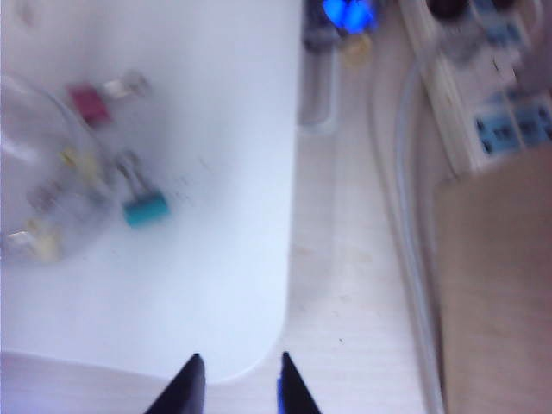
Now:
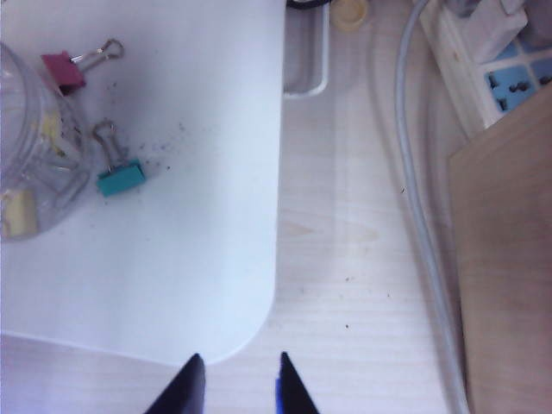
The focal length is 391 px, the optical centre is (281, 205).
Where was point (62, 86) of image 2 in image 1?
[86, 117]
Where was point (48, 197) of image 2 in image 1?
[72, 224]
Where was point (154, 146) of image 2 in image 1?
[176, 179]
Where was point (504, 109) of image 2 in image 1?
[488, 150]
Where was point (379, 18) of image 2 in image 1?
[379, 52]
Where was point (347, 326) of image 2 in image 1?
[341, 340]
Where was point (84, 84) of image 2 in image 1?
[108, 117]
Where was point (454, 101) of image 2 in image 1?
[443, 136]
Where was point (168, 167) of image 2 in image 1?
[189, 200]
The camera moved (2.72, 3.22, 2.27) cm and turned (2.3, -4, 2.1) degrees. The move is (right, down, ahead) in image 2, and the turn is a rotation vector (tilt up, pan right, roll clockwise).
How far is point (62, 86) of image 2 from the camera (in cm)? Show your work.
Match in image 1: (86, 117)
Lens distortion: small
Corrected for the turn = (86, 117) rotated by (-2.3, 4, -2.1) degrees = (118, 142)
Disparity in x = 118 - 62 = 56 px
Pixels from centre = 118 - 281 = -163 px
Depth = (focal length × move right - pixels from centre × move ahead) / disparity = (391 × 2.72 - (-163) × 2.27) / 56 = (1063.52 - (-370.01)) / 56 = 1433.53 / 56 = 25.6 cm
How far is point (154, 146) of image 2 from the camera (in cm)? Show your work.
Match in image 1: (176, 179)
Lens distortion: small
Corrected for the turn = (176, 179) rotated by (-2.3, 4, -2.1) degrees = (204, 198)
Disparity in y = 198 - 146 = 52 px
Pixels from centre = 198 - 205 = -7 px
Depth = (focal length × move down - pixels from centre × move ahead) / disparity = (391 × 3.22 - (-7) × 2.27) / 52 = (1259.02 - (-15.89)) / 52 = 1274.91 / 52 = 24.5 cm
